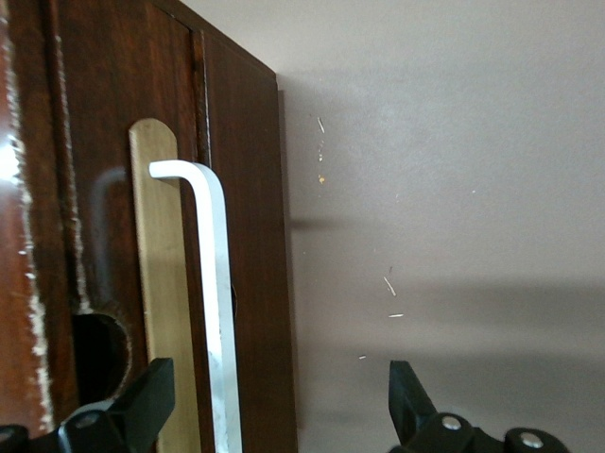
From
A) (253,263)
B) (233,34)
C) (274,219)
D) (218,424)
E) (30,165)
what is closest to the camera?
(30,165)

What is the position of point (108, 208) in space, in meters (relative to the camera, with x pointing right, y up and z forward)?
(-0.079, 0.009, 0.147)

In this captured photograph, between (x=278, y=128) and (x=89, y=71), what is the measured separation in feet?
0.589

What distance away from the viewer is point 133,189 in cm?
15.9

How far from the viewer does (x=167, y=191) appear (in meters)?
0.176

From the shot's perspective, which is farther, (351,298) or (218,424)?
(351,298)

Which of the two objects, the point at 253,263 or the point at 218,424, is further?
the point at 253,263

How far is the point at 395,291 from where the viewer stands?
0.957 feet

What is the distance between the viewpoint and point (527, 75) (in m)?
0.248

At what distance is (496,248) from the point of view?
26.4 cm

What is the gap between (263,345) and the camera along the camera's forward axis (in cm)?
27.0

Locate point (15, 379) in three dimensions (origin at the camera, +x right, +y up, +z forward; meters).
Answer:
(-0.104, -0.054, 0.131)

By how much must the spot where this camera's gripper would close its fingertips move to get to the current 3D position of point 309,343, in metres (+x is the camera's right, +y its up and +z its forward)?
(0.014, -0.038, 0.157)

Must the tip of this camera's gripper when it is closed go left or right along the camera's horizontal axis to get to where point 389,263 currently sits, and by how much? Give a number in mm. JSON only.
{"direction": "right", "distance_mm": 78}

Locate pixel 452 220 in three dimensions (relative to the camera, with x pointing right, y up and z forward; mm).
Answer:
(110, 8, 273)

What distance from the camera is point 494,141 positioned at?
0.848 feet

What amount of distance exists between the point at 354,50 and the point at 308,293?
201 millimetres

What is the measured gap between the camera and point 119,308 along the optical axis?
151 millimetres

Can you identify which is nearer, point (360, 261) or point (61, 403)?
point (61, 403)

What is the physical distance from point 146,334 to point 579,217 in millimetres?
274

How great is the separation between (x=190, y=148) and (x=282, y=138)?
0.129m

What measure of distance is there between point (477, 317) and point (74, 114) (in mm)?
277

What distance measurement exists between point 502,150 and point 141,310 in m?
0.250

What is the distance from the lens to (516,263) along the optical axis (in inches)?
10.24

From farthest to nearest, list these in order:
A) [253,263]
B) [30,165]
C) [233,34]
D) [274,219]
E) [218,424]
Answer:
[233,34]
[274,219]
[253,263]
[218,424]
[30,165]

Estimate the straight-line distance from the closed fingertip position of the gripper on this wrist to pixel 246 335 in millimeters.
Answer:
88

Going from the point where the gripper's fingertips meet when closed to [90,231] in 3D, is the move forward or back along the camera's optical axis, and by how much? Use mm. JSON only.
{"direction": "back", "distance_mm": 25}
